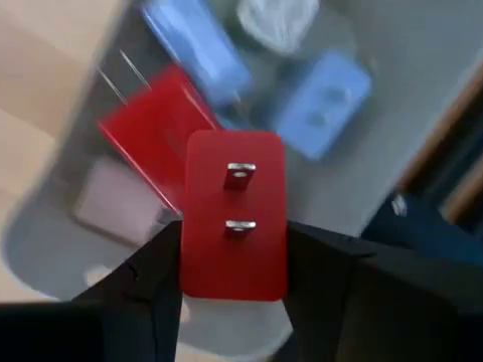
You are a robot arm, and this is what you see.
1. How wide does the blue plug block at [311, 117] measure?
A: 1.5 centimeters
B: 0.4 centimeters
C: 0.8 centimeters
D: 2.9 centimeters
D
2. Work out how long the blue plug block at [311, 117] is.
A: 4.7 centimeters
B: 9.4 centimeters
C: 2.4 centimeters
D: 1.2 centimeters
A
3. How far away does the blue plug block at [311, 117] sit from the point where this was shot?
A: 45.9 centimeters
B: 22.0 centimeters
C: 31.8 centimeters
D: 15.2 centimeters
D
